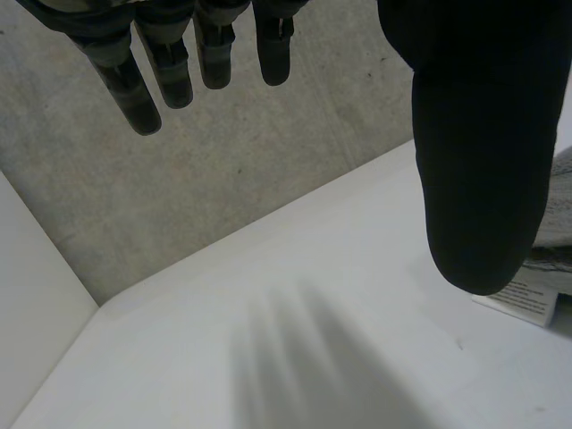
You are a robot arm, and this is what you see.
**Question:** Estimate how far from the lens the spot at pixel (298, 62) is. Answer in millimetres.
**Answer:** About 640 mm.

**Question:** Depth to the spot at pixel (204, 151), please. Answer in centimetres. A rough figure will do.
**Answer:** It's roughly 64 cm from the lens.

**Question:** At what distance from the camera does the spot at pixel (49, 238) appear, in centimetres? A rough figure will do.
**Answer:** Depth: 63 cm.

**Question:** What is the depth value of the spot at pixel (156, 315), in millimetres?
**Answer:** Estimated at 469 mm.

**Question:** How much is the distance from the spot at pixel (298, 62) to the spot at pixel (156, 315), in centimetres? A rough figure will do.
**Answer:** It comes to 49 cm.

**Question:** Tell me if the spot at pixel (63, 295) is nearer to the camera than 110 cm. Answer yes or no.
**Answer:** Yes

